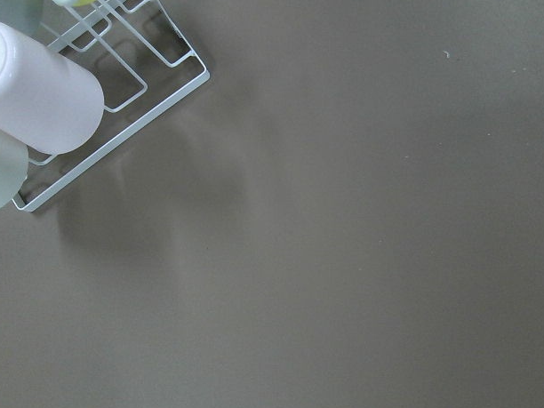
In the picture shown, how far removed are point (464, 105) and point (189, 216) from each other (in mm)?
274

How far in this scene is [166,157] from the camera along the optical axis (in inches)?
15.98

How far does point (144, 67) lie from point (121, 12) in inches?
2.73

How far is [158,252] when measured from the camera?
391 mm

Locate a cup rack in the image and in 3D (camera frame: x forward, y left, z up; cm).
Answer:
[123,148], at (41.4, 14.9, 5.6)

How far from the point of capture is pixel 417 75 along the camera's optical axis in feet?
1.272

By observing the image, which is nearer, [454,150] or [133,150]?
[454,150]

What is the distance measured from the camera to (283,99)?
0.401 metres

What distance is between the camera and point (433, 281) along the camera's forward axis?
0.356 meters

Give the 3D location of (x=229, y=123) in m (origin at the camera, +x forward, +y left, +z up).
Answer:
(0.403, 0.041, 0.079)

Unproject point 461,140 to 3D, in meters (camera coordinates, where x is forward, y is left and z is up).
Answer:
(0.373, -0.171, 0.058)

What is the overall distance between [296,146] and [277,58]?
92mm

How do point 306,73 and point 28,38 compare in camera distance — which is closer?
point 28,38

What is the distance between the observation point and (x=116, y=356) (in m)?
0.380

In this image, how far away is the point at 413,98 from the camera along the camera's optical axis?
385mm

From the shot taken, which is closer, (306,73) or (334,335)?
(334,335)

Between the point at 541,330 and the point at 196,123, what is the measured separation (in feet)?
1.168

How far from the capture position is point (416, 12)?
39.8cm
